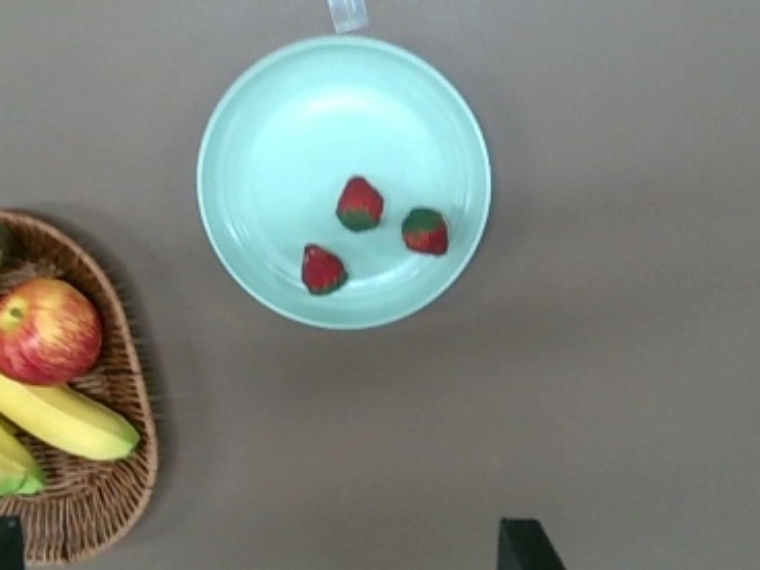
How far away does the plate seen at (330, 108) sit from the point where this was shot, in mm? Format: JSON Answer: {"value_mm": 549}
Determine the physical width of the plate seen at (330, 108). (in mm) Format: JSON Answer: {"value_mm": 197}
Please give distance of the red strawberry seen at (361, 202) from the plate seen at (330, 108). (in mm) Format: JSON Answer: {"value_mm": 68}
